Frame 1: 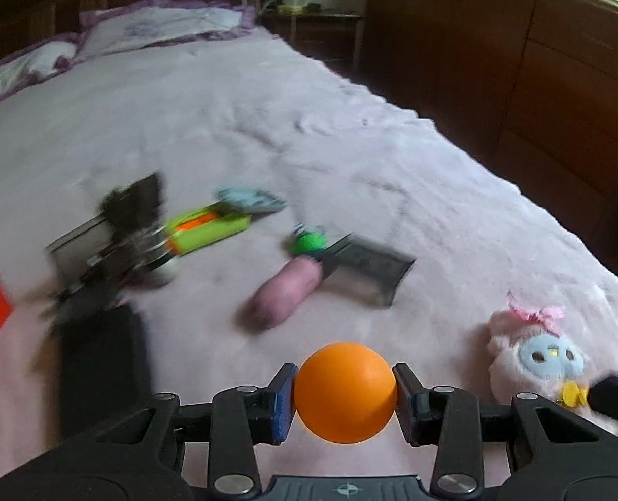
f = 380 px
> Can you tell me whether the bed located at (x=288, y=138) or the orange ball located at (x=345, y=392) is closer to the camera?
the orange ball
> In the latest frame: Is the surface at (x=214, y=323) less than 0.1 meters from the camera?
nope
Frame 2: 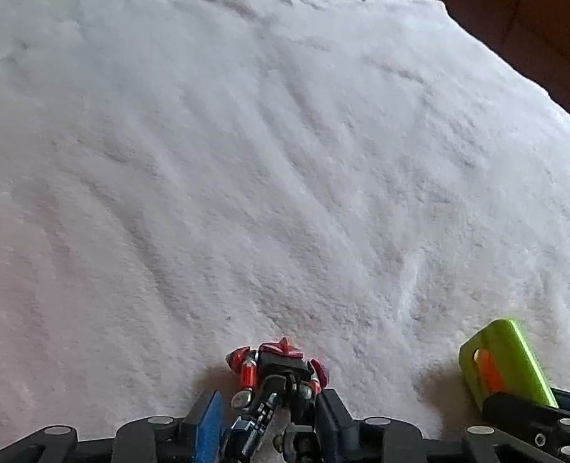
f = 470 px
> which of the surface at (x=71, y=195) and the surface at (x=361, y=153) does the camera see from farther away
the surface at (x=361, y=153)
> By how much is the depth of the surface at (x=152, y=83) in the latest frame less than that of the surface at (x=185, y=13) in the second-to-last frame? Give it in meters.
0.980 meters
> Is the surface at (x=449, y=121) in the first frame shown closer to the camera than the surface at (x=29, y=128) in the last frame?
nope
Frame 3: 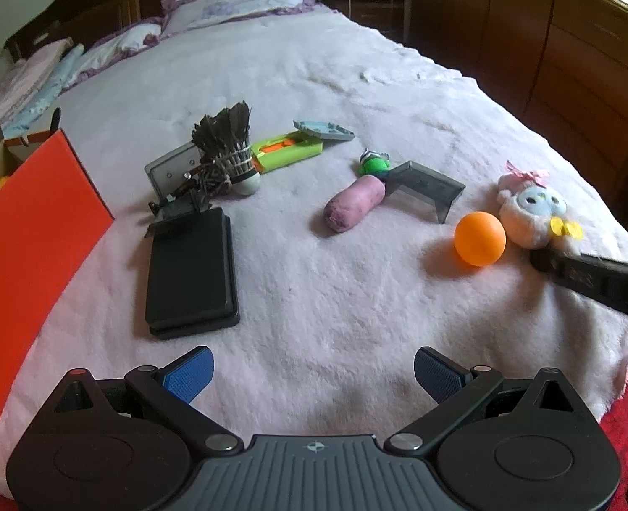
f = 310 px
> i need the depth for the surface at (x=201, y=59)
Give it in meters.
0.655 meters
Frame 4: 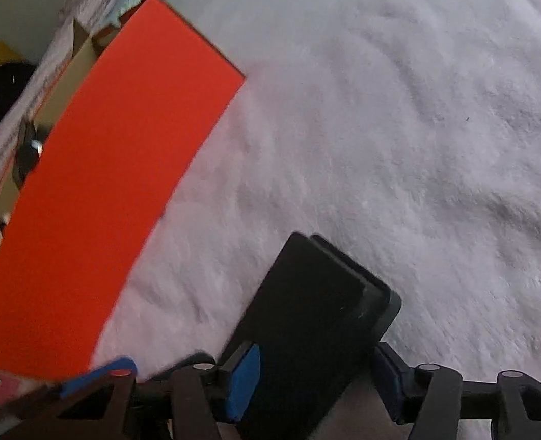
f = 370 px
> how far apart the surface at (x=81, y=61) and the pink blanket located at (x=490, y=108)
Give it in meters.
0.479 meters
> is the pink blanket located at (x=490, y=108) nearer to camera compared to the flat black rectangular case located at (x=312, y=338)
nope
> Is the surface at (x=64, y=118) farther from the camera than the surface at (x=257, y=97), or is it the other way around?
the surface at (x=257, y=97)
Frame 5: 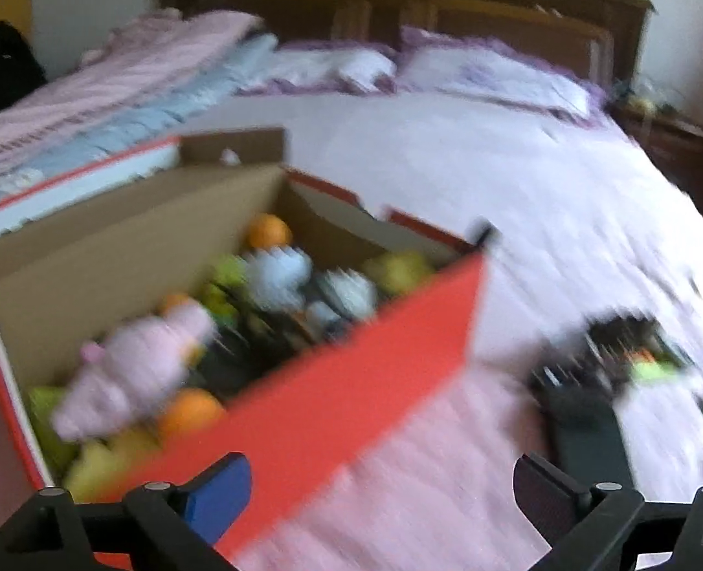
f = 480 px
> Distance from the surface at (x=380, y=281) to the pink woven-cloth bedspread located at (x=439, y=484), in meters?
0.166 meters
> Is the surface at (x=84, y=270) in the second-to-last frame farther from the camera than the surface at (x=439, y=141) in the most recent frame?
nope
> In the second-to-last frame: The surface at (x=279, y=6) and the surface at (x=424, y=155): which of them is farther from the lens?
the surface at (x=279, y=6)
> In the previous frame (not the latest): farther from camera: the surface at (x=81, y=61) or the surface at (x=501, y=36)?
the surface at (x=81, y=61)
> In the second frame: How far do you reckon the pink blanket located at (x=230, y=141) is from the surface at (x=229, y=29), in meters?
0.181 meters
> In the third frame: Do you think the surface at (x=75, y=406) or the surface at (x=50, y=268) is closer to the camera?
the surface at (x=75, y=406)
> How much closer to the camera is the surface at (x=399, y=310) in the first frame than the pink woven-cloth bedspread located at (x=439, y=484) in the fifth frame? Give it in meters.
0.053 meters
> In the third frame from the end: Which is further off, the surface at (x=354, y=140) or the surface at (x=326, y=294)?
the surface at (x=354, y=140)
